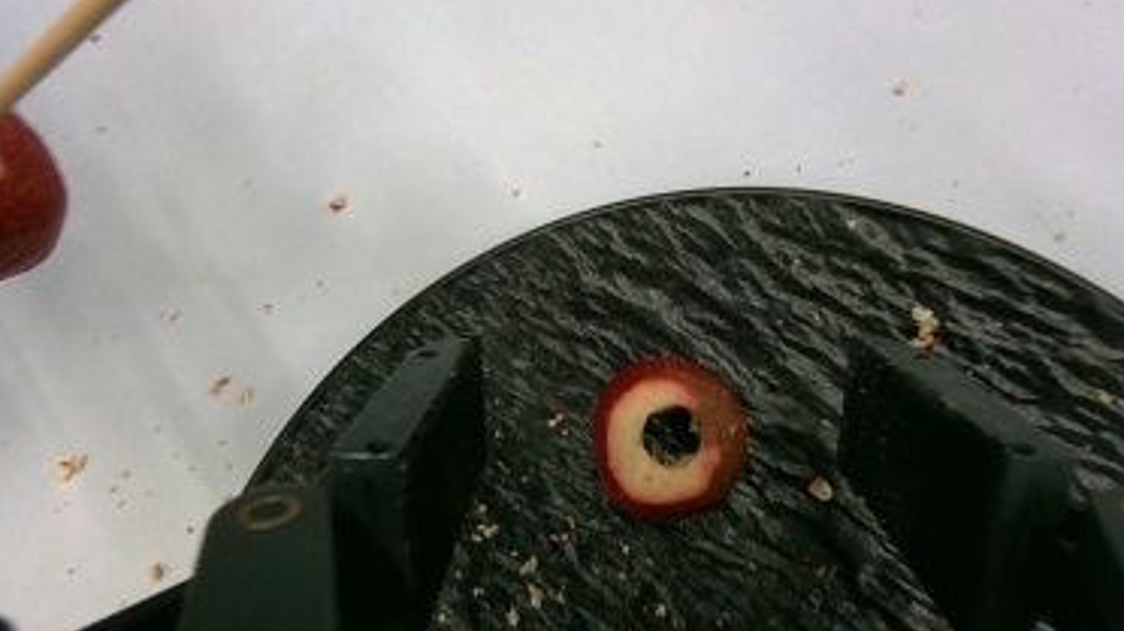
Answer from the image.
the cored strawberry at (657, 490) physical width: 1.1 inches
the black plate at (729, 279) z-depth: 5.2 inches
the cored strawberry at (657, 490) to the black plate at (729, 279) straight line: 1.8 inches
